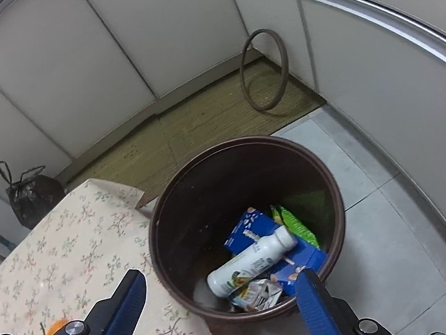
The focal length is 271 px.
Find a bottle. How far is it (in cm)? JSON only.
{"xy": [250, 263], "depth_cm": 42.6}
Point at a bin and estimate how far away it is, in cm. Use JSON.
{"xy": [219, 194], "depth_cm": 46.6}
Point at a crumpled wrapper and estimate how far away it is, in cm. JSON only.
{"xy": [259, 295], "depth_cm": 41.6}
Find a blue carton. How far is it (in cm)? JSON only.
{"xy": [245, 228], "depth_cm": 50.3}
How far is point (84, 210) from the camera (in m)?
0.499
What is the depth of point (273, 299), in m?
0.399
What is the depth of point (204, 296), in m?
0.444
